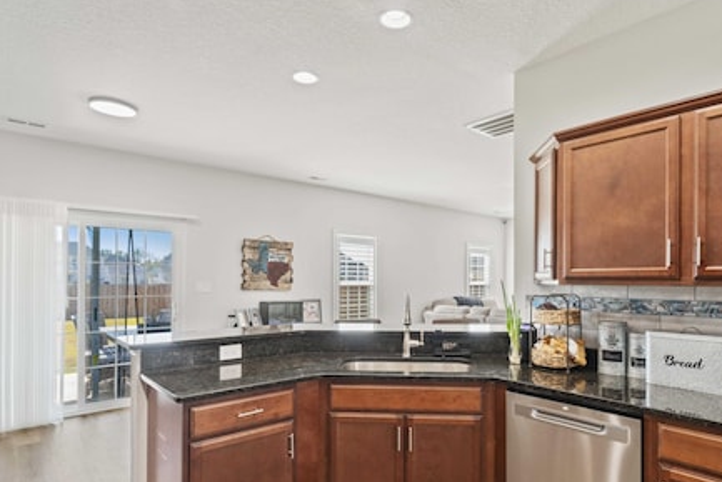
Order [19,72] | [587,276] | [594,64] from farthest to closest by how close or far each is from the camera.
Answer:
[19,72], [594,64], [587,276]

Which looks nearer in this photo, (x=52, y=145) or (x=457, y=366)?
(x=457, y=366)

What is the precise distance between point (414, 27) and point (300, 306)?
14.5ft

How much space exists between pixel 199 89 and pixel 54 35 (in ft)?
2.81

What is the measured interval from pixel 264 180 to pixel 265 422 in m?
4.43

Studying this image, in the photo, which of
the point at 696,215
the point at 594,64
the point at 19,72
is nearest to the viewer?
the point at 696,215

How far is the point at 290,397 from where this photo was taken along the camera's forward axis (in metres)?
2.19

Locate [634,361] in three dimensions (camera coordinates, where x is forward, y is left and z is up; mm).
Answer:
(2059, -1345, -590)

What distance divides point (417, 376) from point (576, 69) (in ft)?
6.62

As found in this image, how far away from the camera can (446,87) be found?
10.7 feet

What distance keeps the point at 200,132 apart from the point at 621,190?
3596mm

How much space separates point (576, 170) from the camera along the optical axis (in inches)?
89.5

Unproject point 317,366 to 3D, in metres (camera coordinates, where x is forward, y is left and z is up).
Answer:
(2.50, 0.23, -0.71)

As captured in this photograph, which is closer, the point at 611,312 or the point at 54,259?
the point at 611,312

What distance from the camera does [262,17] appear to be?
250cm

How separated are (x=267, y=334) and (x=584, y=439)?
184 centimetres

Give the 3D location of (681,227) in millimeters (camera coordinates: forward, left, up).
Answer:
(1866, -1398, 55)

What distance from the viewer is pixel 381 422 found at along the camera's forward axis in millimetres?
2221

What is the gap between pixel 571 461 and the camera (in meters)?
1.78

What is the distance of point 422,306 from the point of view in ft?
26.3

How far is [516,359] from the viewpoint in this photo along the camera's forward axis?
2458 millimetres

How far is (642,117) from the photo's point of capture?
2.03 m

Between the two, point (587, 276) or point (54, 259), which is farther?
point (54, 259)
